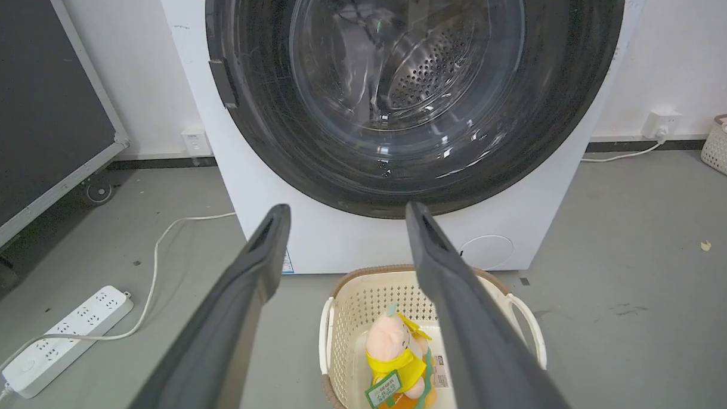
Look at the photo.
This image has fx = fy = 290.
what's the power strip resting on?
the grey floor
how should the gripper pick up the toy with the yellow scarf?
close gently around its body and lift it straight up so it clears the rim around it.
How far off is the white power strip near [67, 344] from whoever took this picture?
55.5 cm.
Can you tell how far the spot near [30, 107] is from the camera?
68.6 cm.
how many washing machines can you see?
just one
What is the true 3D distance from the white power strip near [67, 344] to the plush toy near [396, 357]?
67.2 cm.
